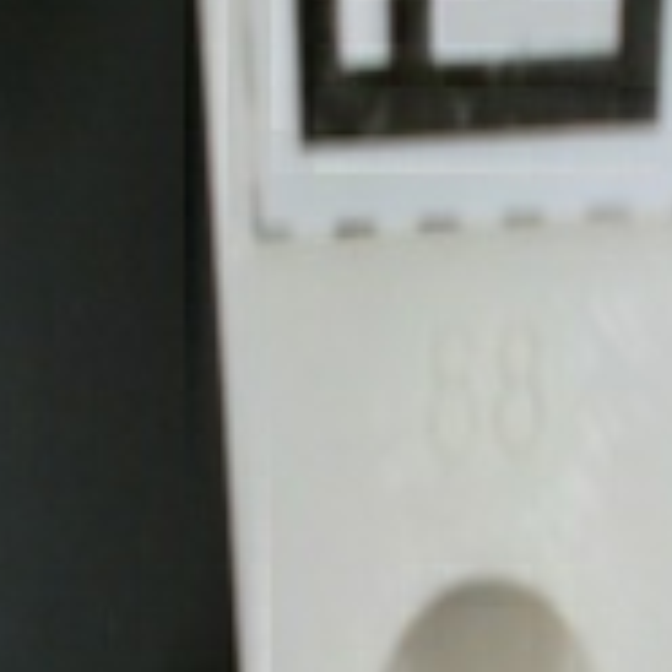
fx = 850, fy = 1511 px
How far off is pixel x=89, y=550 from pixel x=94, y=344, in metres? About 0.020 m.
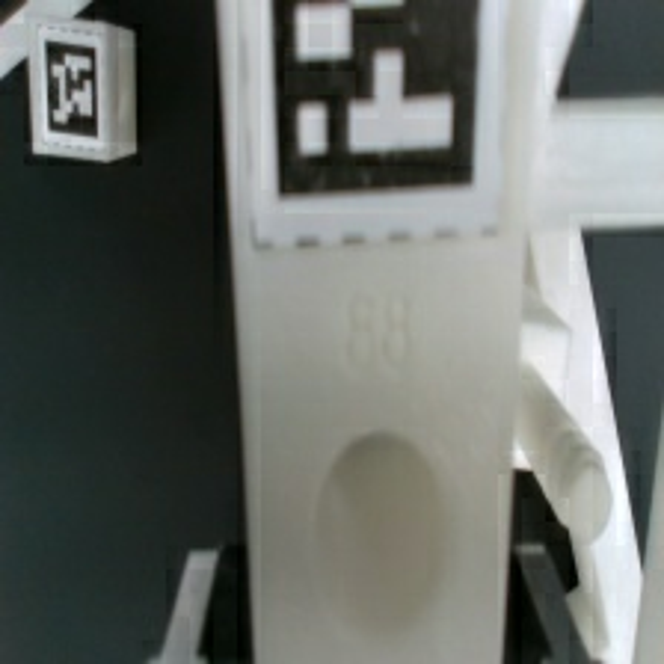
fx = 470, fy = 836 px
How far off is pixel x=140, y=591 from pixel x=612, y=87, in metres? About 0.278 m.
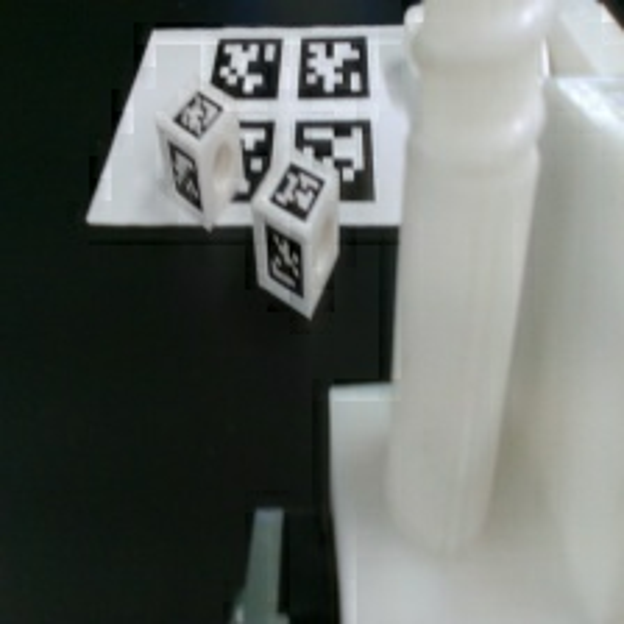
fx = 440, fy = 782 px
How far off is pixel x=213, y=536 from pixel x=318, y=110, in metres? About 0.174 m.
